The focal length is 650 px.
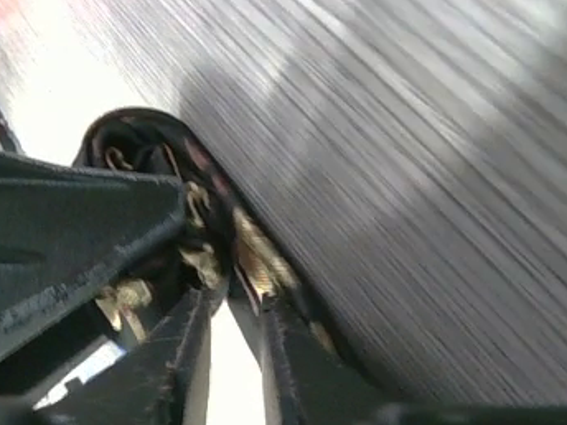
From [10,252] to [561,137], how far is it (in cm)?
10.8

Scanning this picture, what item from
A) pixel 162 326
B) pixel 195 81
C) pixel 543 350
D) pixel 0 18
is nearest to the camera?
pixel 543 350

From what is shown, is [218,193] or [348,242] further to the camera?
[218,193]

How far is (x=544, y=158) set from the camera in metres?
0.077

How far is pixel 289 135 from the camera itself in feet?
0.402

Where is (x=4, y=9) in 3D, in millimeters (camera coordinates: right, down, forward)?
(-124, -90, 281)

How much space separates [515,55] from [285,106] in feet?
0.171

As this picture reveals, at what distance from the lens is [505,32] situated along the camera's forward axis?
7.4cm

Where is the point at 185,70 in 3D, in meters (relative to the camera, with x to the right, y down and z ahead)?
(-0.023, -0.033, 0.150)

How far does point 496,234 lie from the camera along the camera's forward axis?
0.088m

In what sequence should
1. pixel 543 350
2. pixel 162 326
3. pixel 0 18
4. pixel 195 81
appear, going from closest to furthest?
pixel 543 350 → pixel 162 326 → pixel 195 81 → pixel 0 18

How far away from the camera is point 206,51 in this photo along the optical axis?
13.6 cm

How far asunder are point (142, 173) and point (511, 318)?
105 millimetres

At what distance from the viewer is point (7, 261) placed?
13.3cm

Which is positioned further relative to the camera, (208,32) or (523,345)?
(208,32)

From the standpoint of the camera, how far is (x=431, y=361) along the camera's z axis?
115 mm

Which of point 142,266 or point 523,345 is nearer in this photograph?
point 523,345

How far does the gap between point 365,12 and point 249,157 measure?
5.6 cm

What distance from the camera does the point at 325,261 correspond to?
0.432ft

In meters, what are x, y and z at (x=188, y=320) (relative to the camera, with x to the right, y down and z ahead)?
(-0.018, 0.020, 0.119)

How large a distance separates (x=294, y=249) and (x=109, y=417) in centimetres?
7.3

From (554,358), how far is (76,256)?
9.7 centimetres

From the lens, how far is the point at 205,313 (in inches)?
4.95
